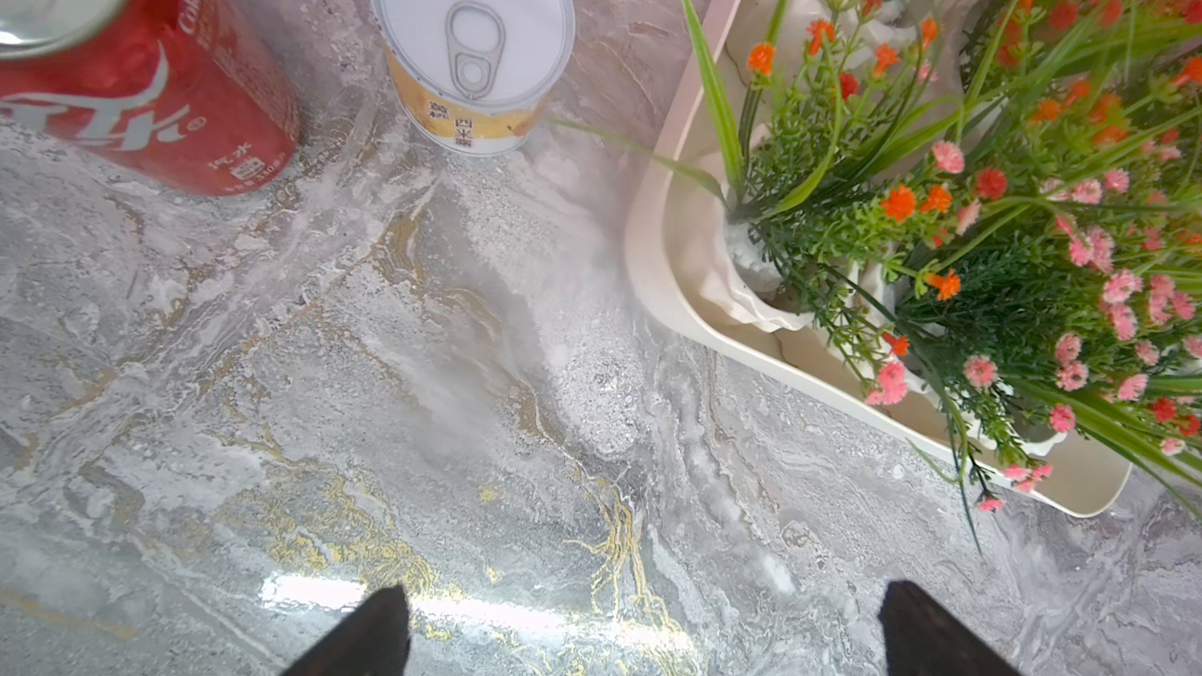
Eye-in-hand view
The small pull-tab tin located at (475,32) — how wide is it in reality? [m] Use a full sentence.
Width-wise, the small pull-tab tin located at (475,32) comes in at 0.020 meters.
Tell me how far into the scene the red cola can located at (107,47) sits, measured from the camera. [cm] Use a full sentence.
The red cola can located at (107,47) lies at roughly 11.3 centimeters from the camera.
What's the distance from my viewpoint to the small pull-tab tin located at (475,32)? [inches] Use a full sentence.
In this image, the depth of the small pull-tab tin located at (475,32) is roughly 7.4 inches.
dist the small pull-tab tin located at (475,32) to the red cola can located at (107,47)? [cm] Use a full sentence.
The direct distance between the small pull-tab tin located at (475,32) and the red cola can located at (107,47) works out to 10.6 centimeters.
